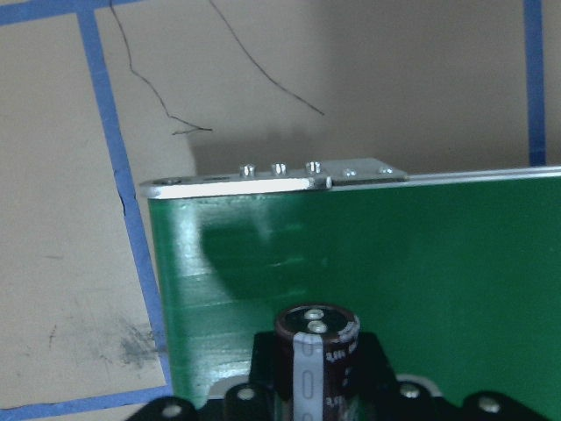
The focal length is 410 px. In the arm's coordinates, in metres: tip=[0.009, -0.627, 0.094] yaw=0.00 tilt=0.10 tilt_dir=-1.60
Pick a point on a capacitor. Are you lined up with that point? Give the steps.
Capacitor: at (316, 342)
Spot straight below the gripper: (314, 357)
Error right in the picture ≈ -0.001 m
Error up in the picture ≈ 0.021 m
Picture right, in the arm's axes = (cos(yaw), sin(yaw)) = (cos(0.00), sin(0.00)) = (1.000, 0.000)
Picture up, in the arm's axes = (-sin(yaw), cos(yaw)) = (0.000, 1.000)
Move = error right · picture right + error up · picture up = -0.001 · (1.000, 0.000) + 0.021 · (0.000, 1.000) = (-0.001, 0.021) m
New position = tip + move = (0.009, -0.627) + (-0.001, 0.021) = (0.008, -0.606) m
Distance to move = √((-0.001)² + 0.021²) = 0.021 m
Lined up (within 0.02 m)? 0.021 ≥ 0.02, so no
